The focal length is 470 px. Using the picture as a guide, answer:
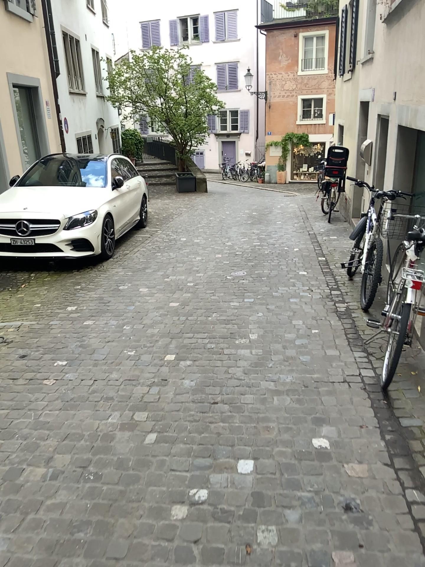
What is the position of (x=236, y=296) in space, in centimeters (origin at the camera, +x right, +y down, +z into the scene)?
(25, 19, 468)

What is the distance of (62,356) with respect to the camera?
3.55 metres

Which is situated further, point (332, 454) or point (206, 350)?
point (206, 350)

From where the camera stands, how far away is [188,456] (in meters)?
2.34

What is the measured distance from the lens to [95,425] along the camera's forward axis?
264 cm

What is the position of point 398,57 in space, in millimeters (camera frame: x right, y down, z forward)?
(1723, -2025, 4336)

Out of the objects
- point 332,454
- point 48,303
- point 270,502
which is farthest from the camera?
point 48,303

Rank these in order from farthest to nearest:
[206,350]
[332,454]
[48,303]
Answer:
[48,303]
[206,350]
[332,454]

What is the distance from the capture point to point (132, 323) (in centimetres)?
415

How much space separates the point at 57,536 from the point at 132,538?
0.31 metres

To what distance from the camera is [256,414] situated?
8.83ft

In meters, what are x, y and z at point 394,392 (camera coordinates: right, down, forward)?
(1.10, 0.69, 2.84)

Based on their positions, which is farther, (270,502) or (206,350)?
(206,350)

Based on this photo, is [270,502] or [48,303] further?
[48,303]

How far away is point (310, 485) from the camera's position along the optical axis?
212 cm

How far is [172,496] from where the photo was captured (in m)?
2.08

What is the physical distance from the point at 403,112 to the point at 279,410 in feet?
10.0

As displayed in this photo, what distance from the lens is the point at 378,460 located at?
2266 millimetres

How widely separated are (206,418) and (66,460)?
2.53 ft

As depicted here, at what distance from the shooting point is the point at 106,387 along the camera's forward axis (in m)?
3.06

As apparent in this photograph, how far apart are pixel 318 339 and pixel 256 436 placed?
138cm

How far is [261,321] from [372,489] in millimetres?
2082

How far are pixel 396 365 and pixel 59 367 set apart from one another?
2.28m
